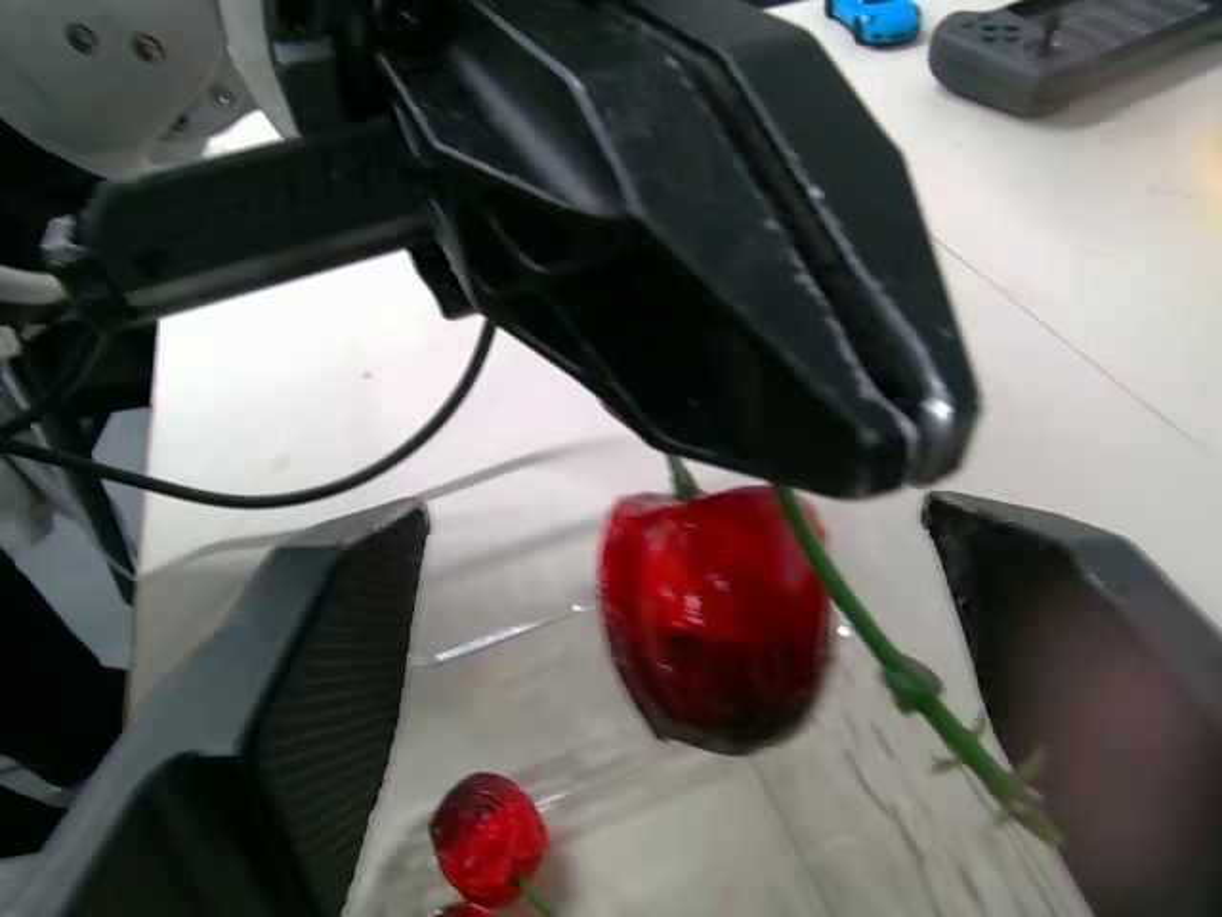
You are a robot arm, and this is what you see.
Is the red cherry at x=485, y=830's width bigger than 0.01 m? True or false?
True.
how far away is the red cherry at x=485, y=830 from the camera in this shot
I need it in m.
Around 0.197 m.
